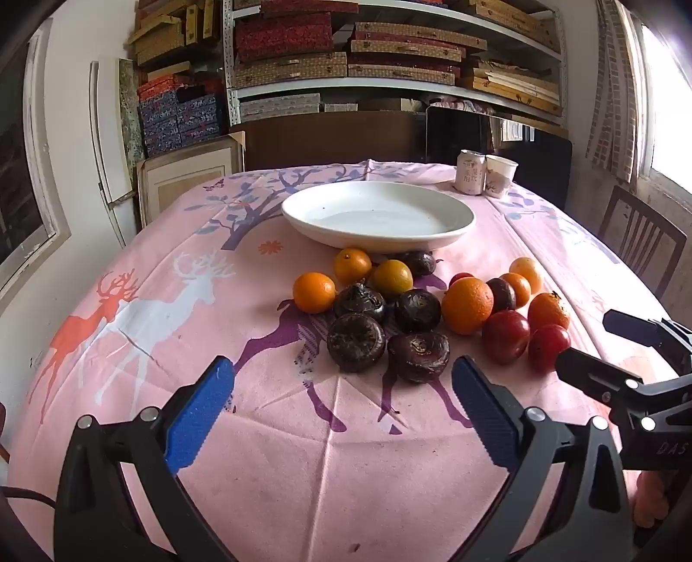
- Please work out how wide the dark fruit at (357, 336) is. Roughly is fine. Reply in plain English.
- My estimate is 40 mm.
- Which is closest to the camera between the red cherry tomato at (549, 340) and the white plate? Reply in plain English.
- The red cherry tomato, by the look of it.
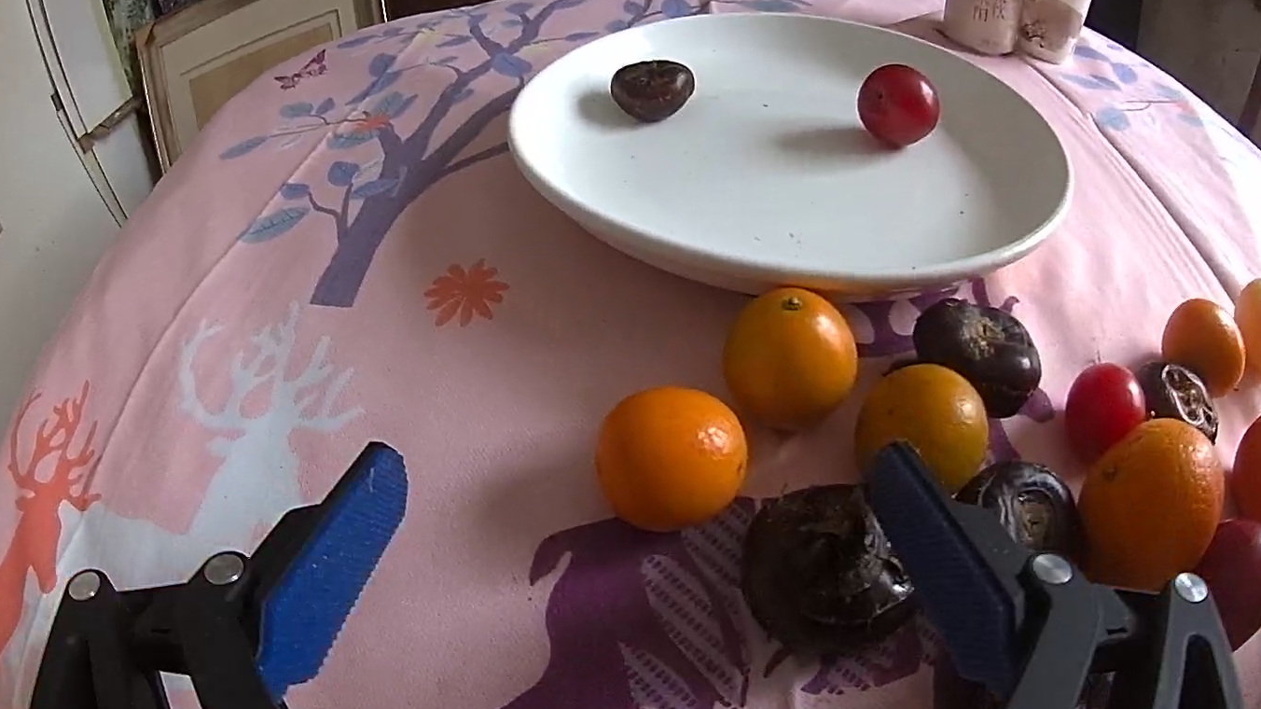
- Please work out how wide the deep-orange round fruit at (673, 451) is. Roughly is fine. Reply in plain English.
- My estimate is 36 mm.
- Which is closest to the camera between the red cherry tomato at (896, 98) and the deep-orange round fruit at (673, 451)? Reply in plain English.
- The deep-orange round fruit, by the look of it.
